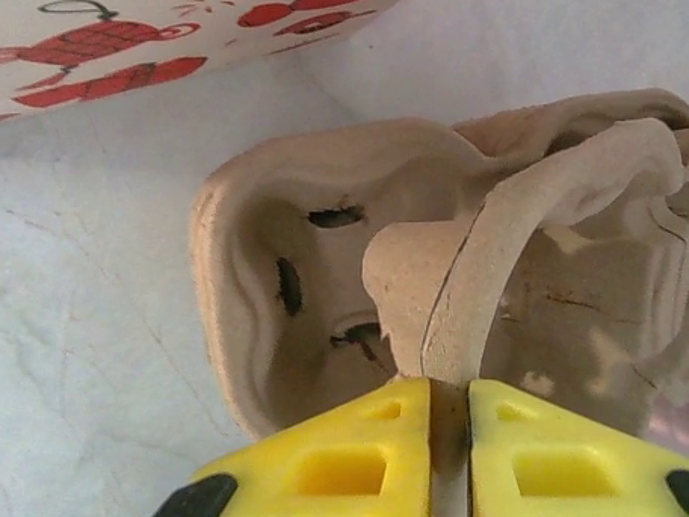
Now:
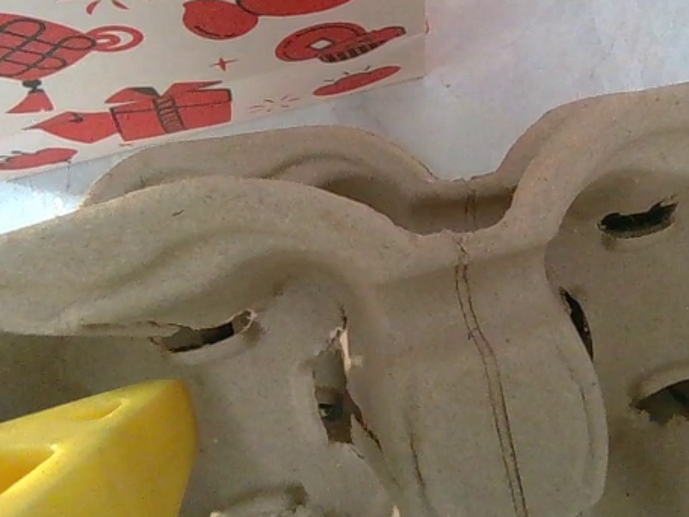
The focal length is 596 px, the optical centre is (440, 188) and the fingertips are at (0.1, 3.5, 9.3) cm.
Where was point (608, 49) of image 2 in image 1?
[492, 18]
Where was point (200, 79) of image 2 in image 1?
[198, 54]
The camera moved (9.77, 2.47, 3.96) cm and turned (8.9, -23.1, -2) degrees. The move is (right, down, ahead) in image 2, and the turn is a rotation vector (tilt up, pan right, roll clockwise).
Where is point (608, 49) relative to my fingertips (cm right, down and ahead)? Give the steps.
Match in image 1: (492, 18)
Lens distortion: small
With the camera's turn undone = (492, 18) rotated by (-8.9, 23.1, 2) degrees = (757, 107)
Parallax in x = 757 - 608 = 149 px
Pixels from centre = 757 - 440 = 317 px
Depth = (focal length × move right - pixels from centre × move ahead) / parallax = (596 × 9.77 - 317 × 3.96) / 149 = (5822.92 - 1255.32) / 149 = 4567.6 / 149 = 30.7 cm
Right of the camera = (x - centre x) × depth / focal length = (608 - 440) × 30.7 / 596 = 8.7 cm
Down from the camera = (y - centre y) × depth / focal length = (49 - 188) × 30.7 / 596 = -7.2 cm
Offset = (right, down, depth) - fingertips = (8.7, -7.2, 30.7) - (0.1, 3.5, 9.3) = (8.6, -10.7, 21.4) cm
Between the fingers? no
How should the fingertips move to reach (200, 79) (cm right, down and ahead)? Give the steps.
Match in image 1: (198, 54)
Lens distortion: small
With the camera's turn undone = (198, 54) rotated by (-8.9, 23.1, 2) degrees = (456, 152)
Parallax in x = 456 - 200 = 256 px
Pixels from centre = 456 - 440 = 16 px
Depth = (focal length × move right - pixels from centre × move ahead) / parallax = (596 × 9.77 - 16 × 3.96) / 256 = (5822.92 - 63.36) / 256 = 5759.56 / 256 = 22.5 cm
Right of the camera = (x - centre x) × depth / focal length = (200 - 440) × 22.5 / 596 = -9.1 cm
Down from the camera = (y - centre y) × depth / focal length = (79 - 188) × 22.5 / 596 = -4.1 cm
Offset = (right, down, depth) - fingertips = (-9.1, -4.1, 22.5) - (0.1, 3.5, 9.3) = (-9.2, -7.6, 13.2) cm
Between the fingers? no
